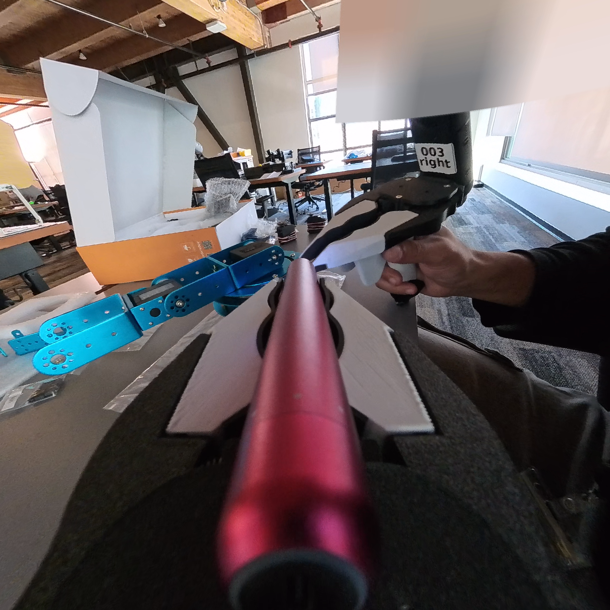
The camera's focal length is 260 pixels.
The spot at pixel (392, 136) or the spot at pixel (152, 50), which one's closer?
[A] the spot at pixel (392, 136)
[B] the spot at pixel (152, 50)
A
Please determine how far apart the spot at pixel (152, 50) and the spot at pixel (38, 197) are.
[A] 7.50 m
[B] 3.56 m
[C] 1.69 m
B
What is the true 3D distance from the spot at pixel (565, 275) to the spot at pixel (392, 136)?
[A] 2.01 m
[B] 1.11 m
A
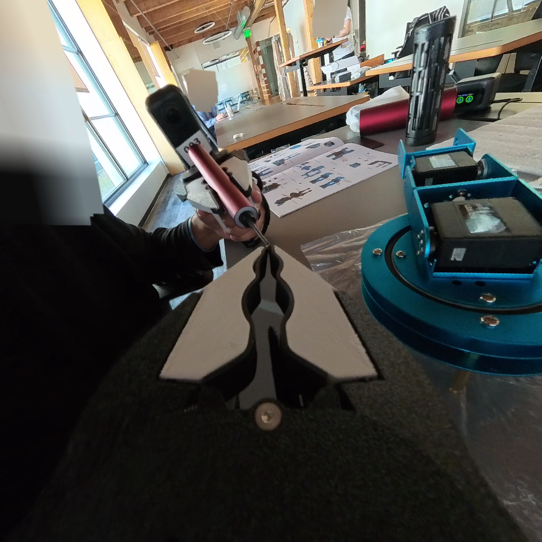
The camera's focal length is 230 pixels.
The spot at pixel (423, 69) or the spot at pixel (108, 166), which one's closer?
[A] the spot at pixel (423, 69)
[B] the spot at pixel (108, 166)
A
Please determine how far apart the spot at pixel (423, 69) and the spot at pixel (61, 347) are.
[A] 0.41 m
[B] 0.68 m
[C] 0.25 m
B
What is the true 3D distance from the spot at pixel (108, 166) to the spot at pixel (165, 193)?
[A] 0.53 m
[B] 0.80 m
B
